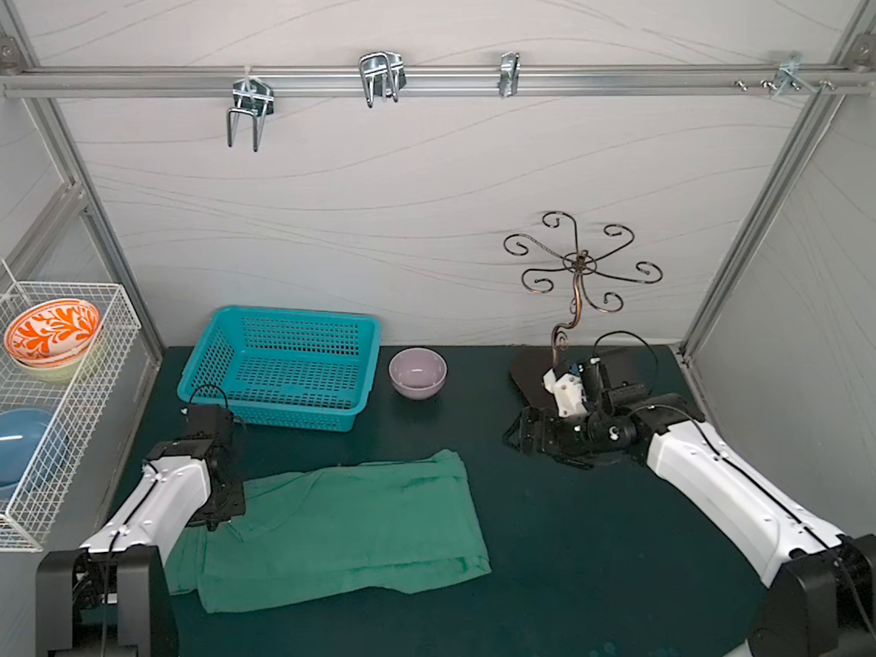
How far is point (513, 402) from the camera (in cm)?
116.6
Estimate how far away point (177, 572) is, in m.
0.877
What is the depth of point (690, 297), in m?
1.169
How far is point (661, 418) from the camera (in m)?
0.604
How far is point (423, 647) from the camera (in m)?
0.848
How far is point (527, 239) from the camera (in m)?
0.945
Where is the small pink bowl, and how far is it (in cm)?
(417, 372), 114.5 cm
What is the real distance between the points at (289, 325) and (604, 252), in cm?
62.8
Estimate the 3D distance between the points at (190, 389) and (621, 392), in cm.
76.5
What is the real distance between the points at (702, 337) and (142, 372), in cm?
121.5
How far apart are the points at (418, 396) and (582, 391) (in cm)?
46.0
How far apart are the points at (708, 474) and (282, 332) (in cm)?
88.3
